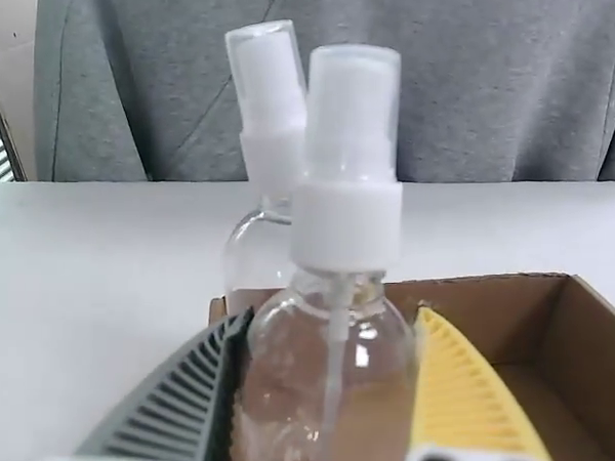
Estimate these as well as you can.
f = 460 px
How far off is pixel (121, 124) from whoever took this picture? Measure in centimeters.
37.6 cm
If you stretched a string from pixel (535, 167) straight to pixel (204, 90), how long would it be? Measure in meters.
0.297 m
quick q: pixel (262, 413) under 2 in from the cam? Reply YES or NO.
NO
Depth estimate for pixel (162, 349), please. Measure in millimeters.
256 mm
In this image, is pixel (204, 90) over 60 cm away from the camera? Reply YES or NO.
NO
